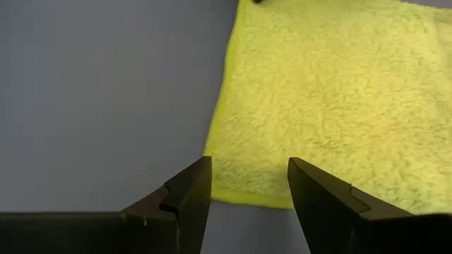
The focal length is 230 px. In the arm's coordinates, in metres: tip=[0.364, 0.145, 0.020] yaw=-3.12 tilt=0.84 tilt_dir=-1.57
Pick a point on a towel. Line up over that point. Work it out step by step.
Towel: at (335, 99)
Where the gripper would land: (247, 169)
Error right in the picture ≈ 0.053 m
Error up in the picture ≈ 0.042 m
Picture right, in the arm's axes = (cos(yaw), sin(yaw)) = (cos(-3.12), sin(-3.12)) = (-1.000, -0.022)
Picture up, in the arm's axes = (-sin(yaw), cos(yaw)) = (0.022, -1.000)
Move = error right * picture right + error up * picture up = 0.053 * (-1.000, -0.022) + 0.042 * (0.022, -1.000) = (-0.052, -0.043) m
Target = tip + move = (0.364, 0.145) + (-0.052, -0.043) = (0.312, 0.102) m
Distance to move = sqrt((-0.052)^2 + (-0.043)^2) = 0.067 m
Lined up to begin with (within 0.02 m)? 0.067 >= 0.02, so no
